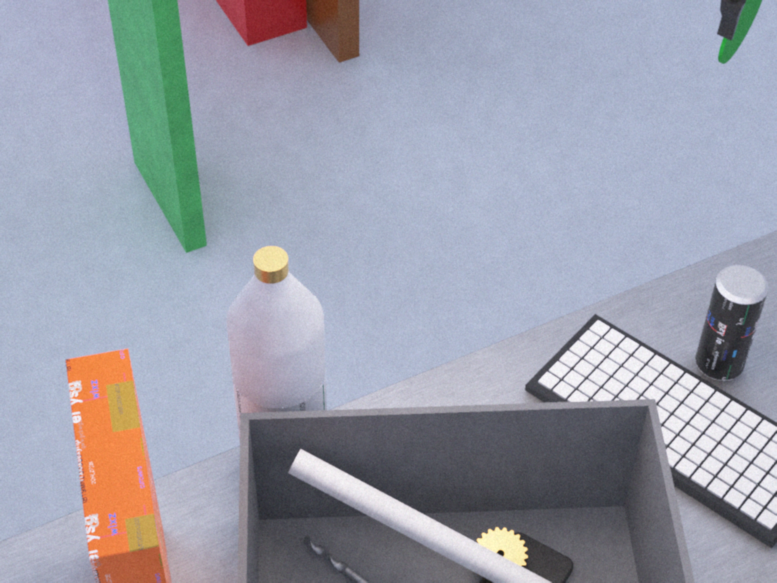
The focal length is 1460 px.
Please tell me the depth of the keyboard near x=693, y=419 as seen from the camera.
1.5 meters.

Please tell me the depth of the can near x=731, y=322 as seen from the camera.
1.5 meters.

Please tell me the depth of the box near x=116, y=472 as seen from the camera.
1.1 meters.

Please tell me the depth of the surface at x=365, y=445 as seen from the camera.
1.4 meters.

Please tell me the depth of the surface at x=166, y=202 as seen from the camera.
2.7 meters.

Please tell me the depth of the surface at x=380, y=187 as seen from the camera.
2.9 meters.

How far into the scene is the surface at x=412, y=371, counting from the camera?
2.6 meters.

